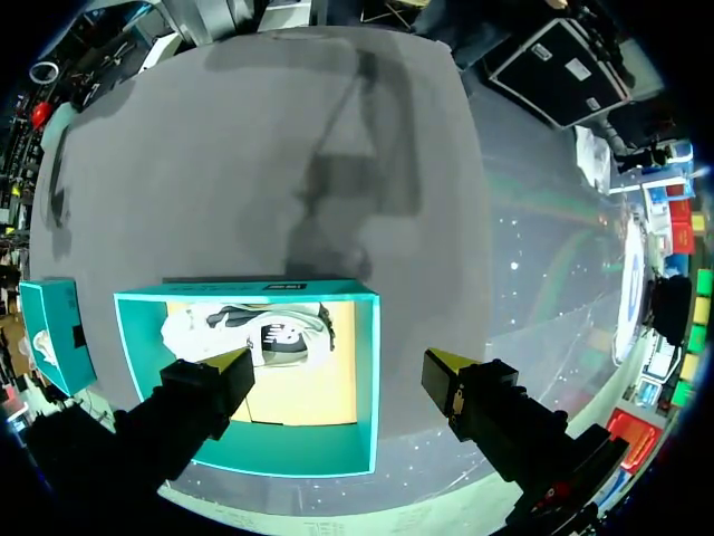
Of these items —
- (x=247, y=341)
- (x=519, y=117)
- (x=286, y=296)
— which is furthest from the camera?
(x=519, y=117)

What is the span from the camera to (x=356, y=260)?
15.31 inches

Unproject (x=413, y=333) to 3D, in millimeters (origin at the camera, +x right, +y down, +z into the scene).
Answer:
(117, 120, 407)

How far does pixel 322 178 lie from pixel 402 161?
146 mm

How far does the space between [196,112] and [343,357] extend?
571 millimetres

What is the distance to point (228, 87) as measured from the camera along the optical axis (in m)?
0.339

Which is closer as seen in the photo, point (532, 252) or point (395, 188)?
point (395, 188)

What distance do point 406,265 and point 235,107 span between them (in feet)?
1.471

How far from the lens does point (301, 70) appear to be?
1.165 feet

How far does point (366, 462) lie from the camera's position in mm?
282

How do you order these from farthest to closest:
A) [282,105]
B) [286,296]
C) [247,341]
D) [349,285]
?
[282,105]
[349,285]
[247,341]
[286,296]

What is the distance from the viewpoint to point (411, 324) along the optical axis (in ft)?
1.331

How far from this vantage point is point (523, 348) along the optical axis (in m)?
1.300

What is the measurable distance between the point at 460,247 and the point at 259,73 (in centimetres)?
54.9

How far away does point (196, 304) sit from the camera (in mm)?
307

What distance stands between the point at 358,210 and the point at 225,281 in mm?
256

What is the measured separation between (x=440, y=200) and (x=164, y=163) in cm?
55.2

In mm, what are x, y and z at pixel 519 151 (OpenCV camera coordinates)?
(1256, -854, 1247)

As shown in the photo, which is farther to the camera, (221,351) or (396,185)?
(396,185)

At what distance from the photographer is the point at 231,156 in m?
0.354

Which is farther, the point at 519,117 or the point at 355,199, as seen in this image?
the point at 519,117

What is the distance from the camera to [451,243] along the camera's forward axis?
0.409m

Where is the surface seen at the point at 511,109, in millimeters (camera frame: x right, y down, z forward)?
(1297, -1254, 1227)
